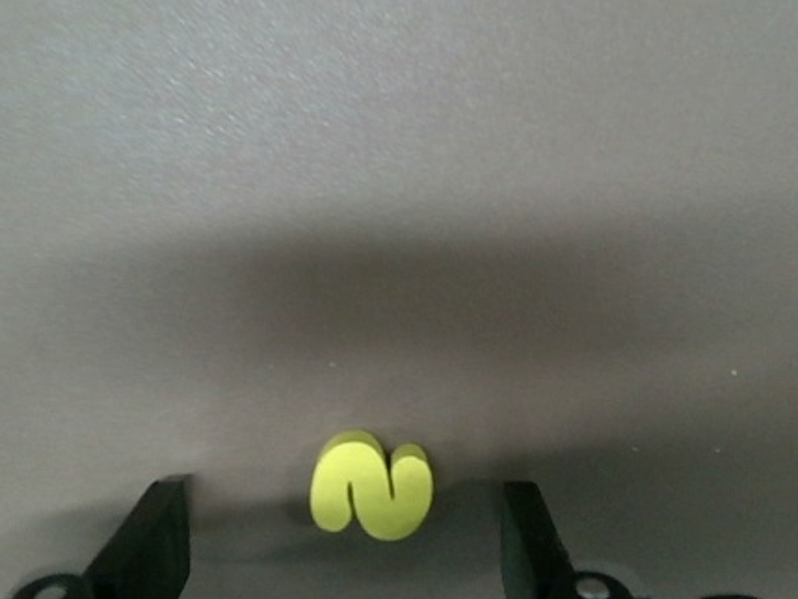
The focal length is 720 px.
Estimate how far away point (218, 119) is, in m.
0.145
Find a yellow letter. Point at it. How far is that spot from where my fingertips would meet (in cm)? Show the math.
Where the fingertips would meet: at (343, 511), depth ~ 16.4 cm
Yellow letter: at (352, 486), depth ~ 14.9 cm
Ahead = object depth - fingertip depth = 14.9 - 16.4 = -1.5 cm
Right of the fingertips ~ 0.3 cm
Down from the fingertips ~ -1.1 cm
Straight-line distance = sqrt(ahead**2 + right**2 + down**2) = sqrt((-1.5)**2 + 0.3**2 + (-1.1)**2) = 1.9 cm
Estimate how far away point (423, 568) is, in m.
0.157
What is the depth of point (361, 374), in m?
0.152
